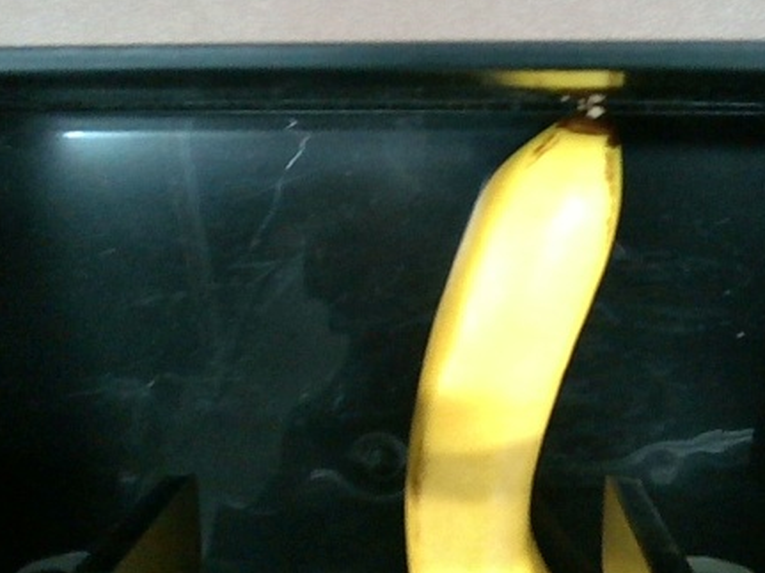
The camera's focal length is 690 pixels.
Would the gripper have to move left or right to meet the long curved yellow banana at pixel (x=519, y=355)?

Right.

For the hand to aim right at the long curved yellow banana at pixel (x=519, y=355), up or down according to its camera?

Up.

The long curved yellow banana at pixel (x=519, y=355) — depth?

Around 0.167 m.

